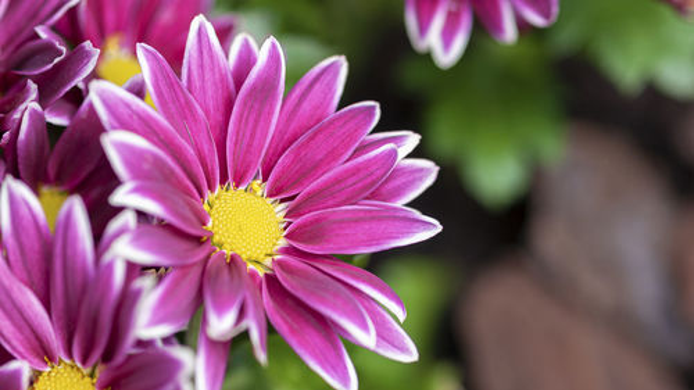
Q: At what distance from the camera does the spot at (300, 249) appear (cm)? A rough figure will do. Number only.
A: 22
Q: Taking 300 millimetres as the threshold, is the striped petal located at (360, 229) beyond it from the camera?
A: No.
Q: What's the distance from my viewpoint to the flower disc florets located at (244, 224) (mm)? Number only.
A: 214
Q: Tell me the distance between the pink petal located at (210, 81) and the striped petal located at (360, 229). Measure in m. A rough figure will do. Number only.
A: 0.03
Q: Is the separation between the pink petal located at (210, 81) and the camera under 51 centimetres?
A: Yes.
